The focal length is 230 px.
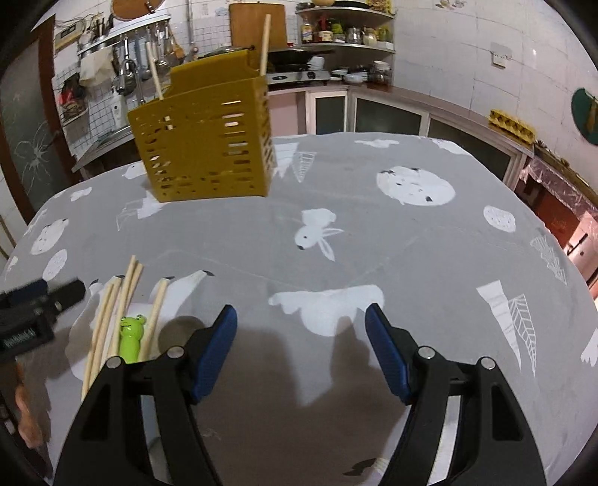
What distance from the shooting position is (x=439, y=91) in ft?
3.694

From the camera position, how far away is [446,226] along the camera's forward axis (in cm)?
20.3

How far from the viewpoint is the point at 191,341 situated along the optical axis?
8.1cm

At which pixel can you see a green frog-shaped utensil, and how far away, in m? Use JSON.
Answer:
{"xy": [131, 337], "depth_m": 0.120}

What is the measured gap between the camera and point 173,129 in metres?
0.191

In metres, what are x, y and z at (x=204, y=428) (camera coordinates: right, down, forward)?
(-0.054, 0.104, 0.091)

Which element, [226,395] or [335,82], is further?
[335,82]

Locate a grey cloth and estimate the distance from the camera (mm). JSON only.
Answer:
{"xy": [374, 232], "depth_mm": 199}

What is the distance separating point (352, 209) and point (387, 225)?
0.039 meters

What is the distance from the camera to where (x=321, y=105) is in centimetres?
115.2

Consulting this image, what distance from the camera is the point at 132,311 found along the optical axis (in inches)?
5.72

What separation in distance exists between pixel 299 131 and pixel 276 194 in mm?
1168

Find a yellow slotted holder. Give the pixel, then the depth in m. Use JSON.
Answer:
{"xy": [204, 150], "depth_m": 0.212}

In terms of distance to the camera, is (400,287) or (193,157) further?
(193,157)

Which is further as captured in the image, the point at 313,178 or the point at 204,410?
the point at 313,178

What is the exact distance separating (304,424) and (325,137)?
390 mm

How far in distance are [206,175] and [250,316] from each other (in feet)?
0.551

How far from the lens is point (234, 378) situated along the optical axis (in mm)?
116

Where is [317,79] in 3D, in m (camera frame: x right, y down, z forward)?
(0.105, -0.959, 1.078)

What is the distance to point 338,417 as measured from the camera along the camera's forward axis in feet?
0.324
